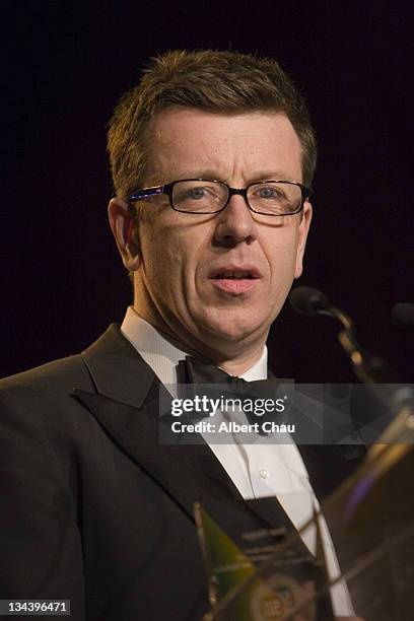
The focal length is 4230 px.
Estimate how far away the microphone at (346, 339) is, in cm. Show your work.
Edges: (296, 287), (386, 383)
Actual span across the view ≈ 9.9 cm
Apparent span = √((386 - 296)² + (383 - 287)²) = 132 px
Depth = focal length · actual span / apparent span = 4230 · 9.9 / 132 = 317.2 cm
